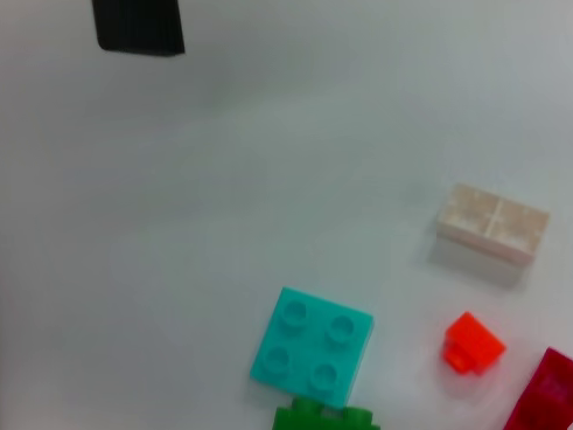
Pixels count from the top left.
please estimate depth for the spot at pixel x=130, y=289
9.6 in.
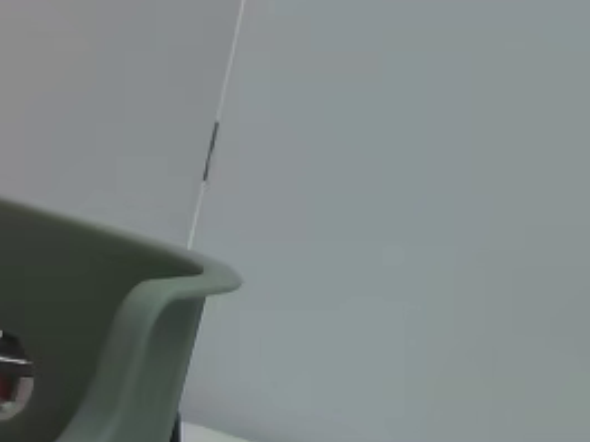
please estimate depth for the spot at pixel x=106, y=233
15.0 in.
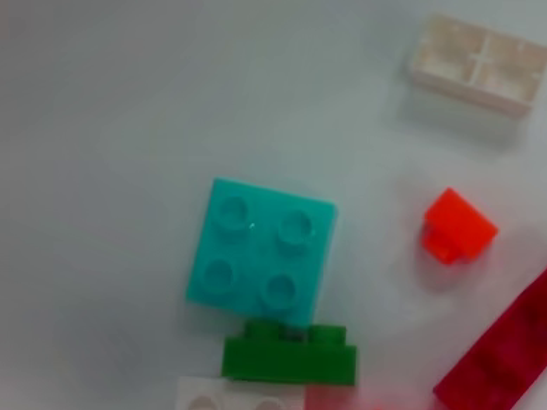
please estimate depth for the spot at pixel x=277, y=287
8.0 in.
